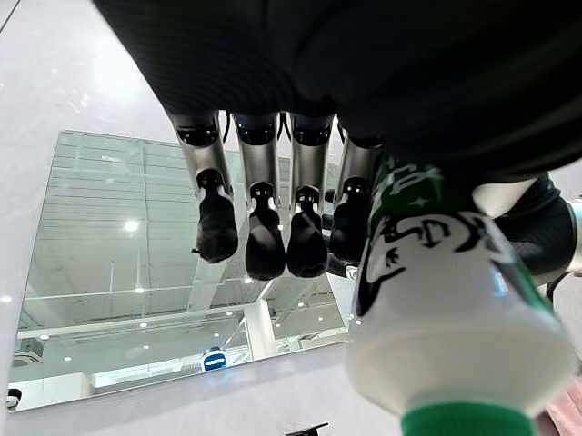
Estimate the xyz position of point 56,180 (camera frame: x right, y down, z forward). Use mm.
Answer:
(-470, -107, 555)

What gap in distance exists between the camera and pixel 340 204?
127 millimetres

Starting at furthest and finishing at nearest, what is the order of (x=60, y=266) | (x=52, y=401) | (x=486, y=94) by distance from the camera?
1. (x=60, y=266)
2. (x=52, y=401)
3. (x=486, y=94)

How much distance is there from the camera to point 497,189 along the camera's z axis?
68mm

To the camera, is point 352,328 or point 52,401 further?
point 52,401

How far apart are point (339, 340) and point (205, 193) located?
1.822 ft

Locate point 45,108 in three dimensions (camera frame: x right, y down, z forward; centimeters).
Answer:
(-53.3, -26.8, 59.9)

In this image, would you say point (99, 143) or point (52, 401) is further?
point (99, 143)

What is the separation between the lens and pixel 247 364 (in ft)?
1.699

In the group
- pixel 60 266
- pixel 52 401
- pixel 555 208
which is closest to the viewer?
pixel 555 208

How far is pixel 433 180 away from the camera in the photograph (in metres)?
0.071

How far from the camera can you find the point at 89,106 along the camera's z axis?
2.116 feet

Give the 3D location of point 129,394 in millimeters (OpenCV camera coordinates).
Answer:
(-258, 247, 437)

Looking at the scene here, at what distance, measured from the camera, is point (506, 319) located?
0.146 feet

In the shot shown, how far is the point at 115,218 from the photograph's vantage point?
1.886 feet

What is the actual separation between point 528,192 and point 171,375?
525mm

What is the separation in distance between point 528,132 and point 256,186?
0.105m

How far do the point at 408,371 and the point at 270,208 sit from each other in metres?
0.102

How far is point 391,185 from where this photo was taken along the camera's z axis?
0.079m

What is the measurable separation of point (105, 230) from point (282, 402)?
0.467 metres

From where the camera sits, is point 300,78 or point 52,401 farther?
point 52,401

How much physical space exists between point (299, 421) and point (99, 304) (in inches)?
15.75

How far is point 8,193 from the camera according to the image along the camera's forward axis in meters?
0.498
